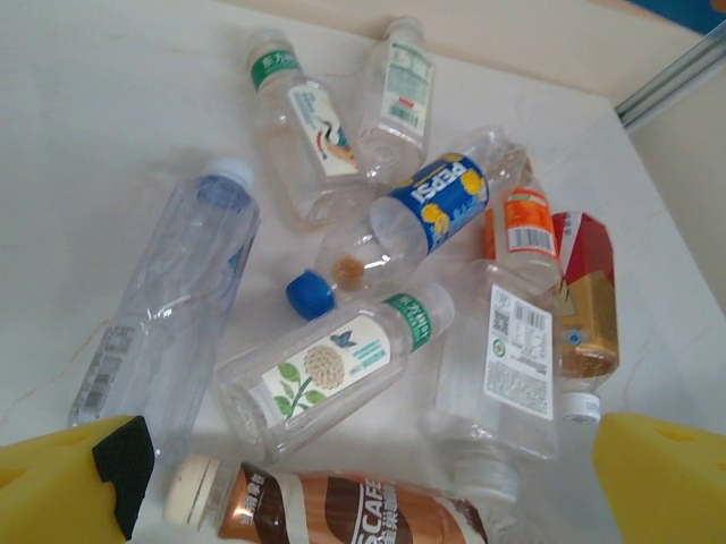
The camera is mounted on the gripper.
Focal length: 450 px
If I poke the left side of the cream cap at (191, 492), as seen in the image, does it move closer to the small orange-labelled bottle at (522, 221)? yes
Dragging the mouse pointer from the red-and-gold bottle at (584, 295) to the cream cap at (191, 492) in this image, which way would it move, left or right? left
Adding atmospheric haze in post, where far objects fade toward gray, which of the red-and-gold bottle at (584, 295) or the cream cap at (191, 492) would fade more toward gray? the red-and-gold bottle
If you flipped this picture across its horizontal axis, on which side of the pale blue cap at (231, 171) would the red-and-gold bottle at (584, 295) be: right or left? right
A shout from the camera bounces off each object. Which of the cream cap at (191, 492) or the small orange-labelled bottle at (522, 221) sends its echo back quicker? the cream cap
